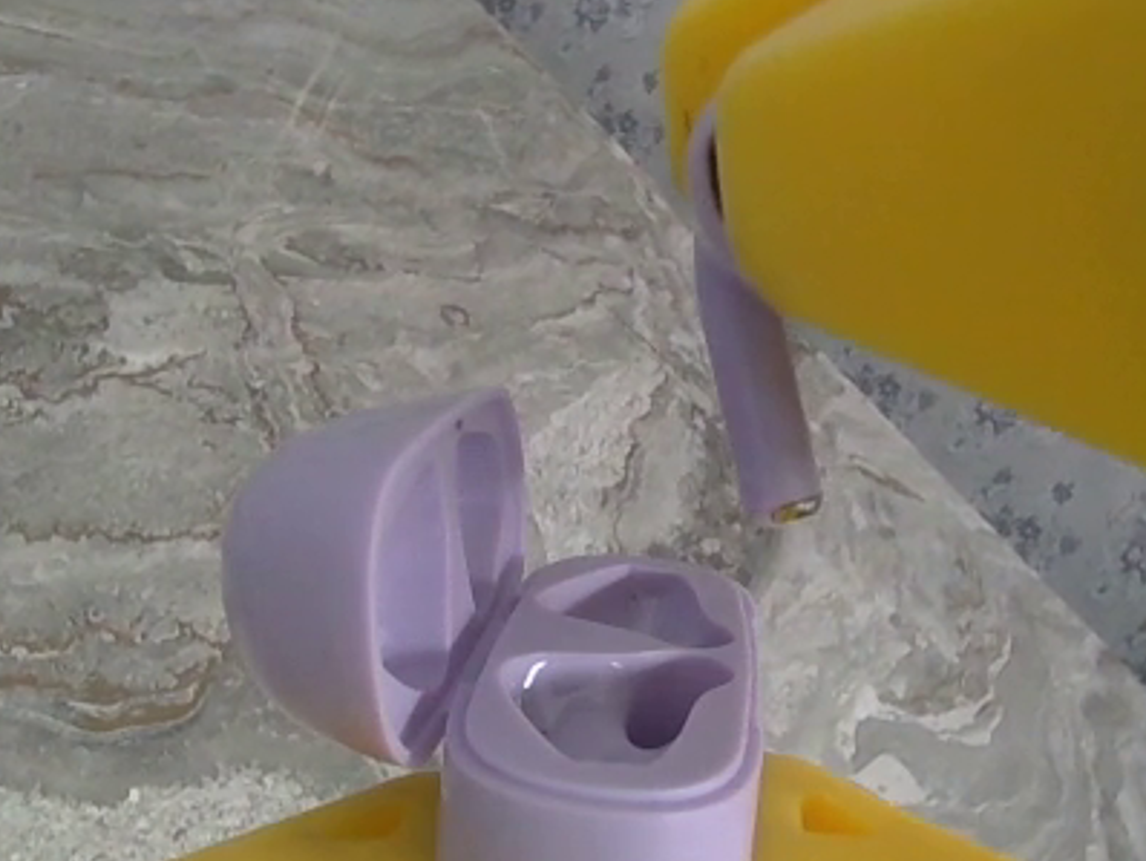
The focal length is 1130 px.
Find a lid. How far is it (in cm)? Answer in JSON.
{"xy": [372, 539], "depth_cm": 6.7}
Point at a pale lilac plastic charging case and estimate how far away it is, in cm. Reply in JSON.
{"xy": [585, 683], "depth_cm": 7.4}
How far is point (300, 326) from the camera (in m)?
0.381
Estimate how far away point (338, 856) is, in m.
0.071
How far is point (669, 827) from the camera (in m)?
0.061
